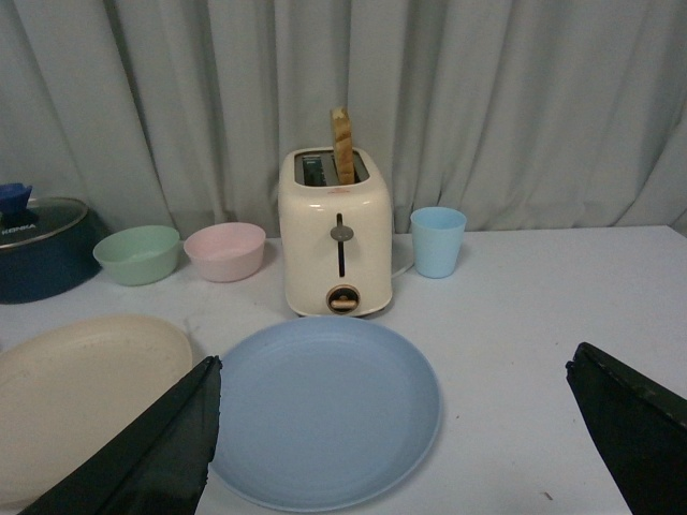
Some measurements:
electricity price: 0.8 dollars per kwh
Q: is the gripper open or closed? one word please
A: open
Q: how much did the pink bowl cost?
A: i can't tell what the pink bowl cost from a photo.
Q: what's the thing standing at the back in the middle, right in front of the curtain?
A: it's a cream-colored toaster with a slice of bread sticking out of the top.
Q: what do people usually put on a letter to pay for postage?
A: a stamp
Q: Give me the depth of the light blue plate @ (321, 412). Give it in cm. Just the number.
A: 40.8
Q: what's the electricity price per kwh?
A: the electricity price is 0.8 dollars per kwh.
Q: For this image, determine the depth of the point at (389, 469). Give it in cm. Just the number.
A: 35.3
